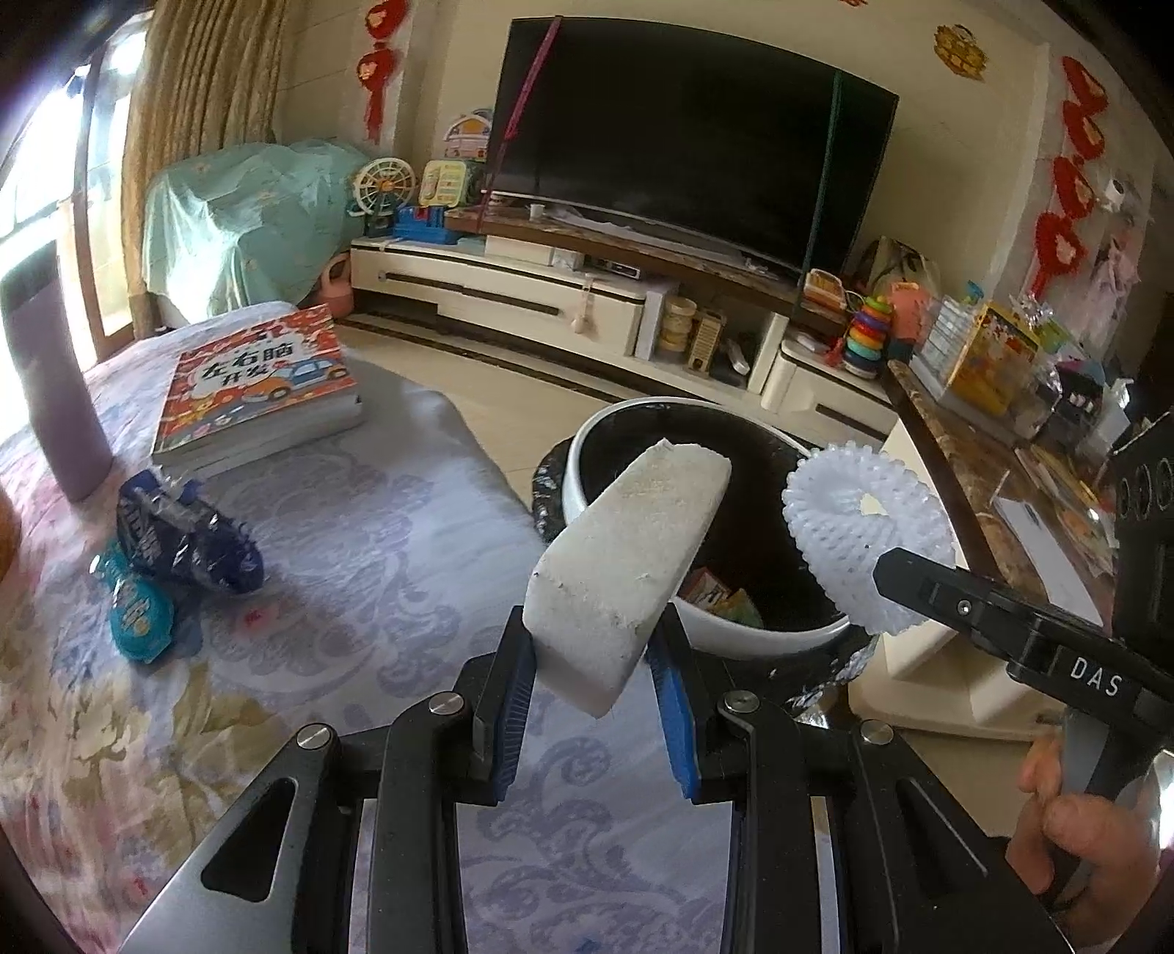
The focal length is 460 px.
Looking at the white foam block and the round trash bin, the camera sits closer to the white foam block.
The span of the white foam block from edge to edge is 2.9 centimeters.
